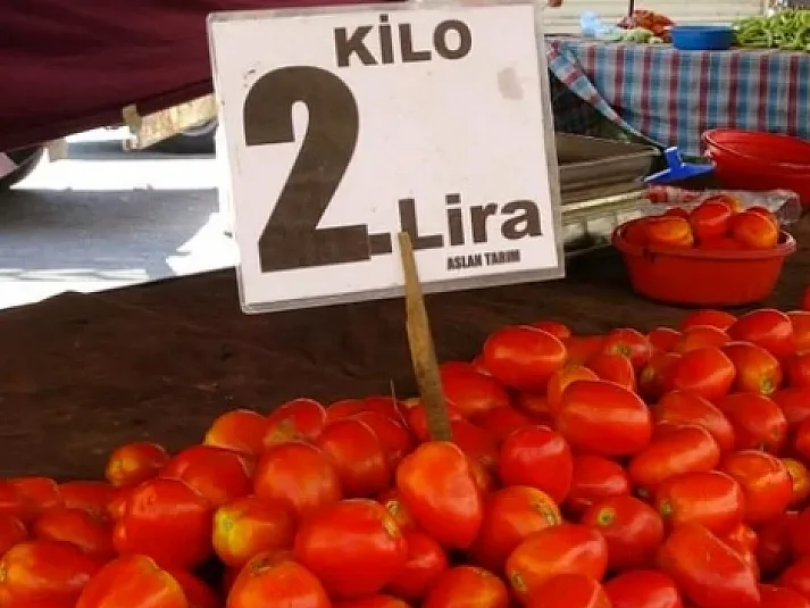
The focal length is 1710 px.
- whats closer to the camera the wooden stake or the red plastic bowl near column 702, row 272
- The wooden stake
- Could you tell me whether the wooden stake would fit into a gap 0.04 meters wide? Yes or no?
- Yes
